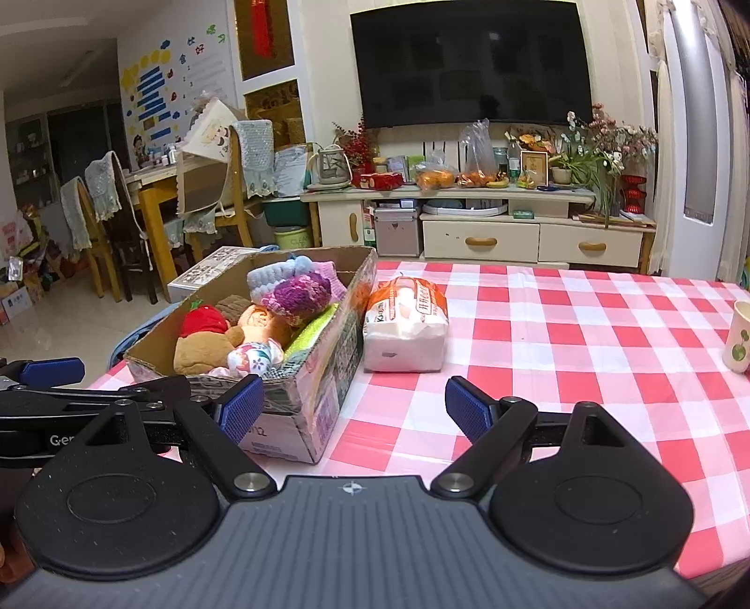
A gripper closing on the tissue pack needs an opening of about 9.6 cm.
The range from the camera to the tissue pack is 38.2 cm.
